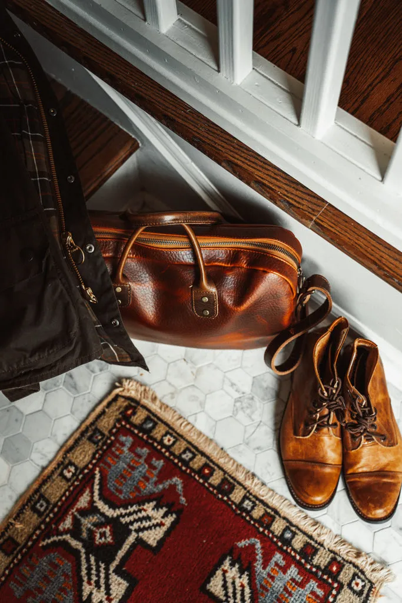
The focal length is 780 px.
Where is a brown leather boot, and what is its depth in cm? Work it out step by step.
Position in the image: (314, 420)
Edge pixels: (306, 507), (337, 319)
Size in pixels = sqrt((337 - 306)^2 + (507 - 319)^2) = 191 px
True size: about 29.6 cm
Distance from the camera = focal length * true size / size in pixels = 780 * 29.6 / 191 = 120.9 cm
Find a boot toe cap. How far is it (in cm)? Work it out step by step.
Position in the image: (311, 482)
Edge pixels: (285, 471), (334, 491)
Size in pixels = sqrt((334 - 285)^2 + (491 - 471)^2) = 53 px
True size: about 8.3 cm
Distance from the camera = focal length * true size / size in pixels = 780 * 8.3 / 53 = 122.2 cm
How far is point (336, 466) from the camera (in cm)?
121.7
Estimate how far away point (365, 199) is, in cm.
95.8
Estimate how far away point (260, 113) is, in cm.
98.9
